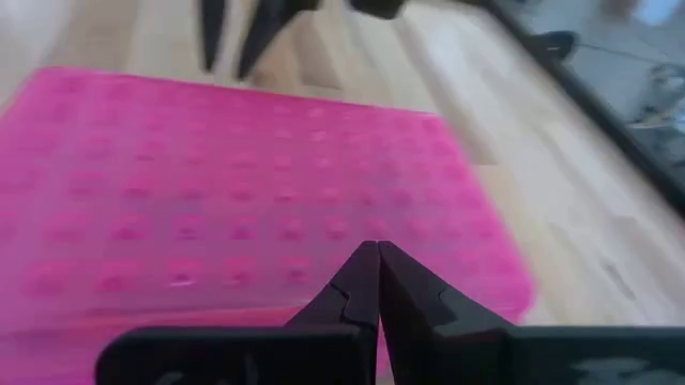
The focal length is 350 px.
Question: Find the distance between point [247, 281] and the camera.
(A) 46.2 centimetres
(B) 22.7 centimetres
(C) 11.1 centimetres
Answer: C

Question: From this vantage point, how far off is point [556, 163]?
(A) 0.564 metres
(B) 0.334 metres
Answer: B

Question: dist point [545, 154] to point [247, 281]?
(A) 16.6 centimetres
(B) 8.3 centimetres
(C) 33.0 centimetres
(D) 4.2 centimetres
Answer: C

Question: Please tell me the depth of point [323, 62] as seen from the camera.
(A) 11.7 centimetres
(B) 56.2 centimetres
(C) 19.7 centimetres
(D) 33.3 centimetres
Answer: D

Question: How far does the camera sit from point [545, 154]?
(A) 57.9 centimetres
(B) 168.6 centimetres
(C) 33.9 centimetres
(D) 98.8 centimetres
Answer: C

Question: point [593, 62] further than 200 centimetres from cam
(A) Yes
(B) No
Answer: A

